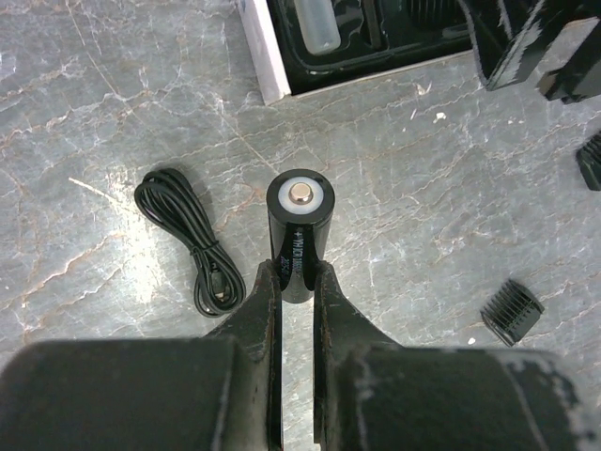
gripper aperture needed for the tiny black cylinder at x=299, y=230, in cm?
about 1.7 centimeters

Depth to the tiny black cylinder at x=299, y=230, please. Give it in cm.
about 10.6 centimeters

